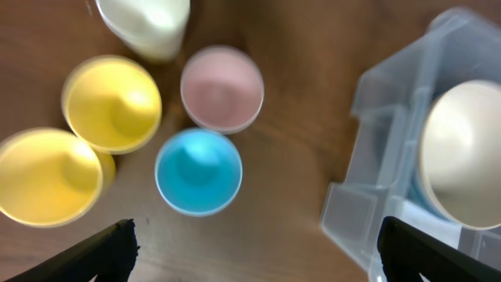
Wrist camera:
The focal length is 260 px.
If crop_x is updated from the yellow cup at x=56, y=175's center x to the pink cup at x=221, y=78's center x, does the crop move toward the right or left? right
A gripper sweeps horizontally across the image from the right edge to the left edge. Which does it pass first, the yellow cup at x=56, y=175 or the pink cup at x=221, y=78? the pink cup
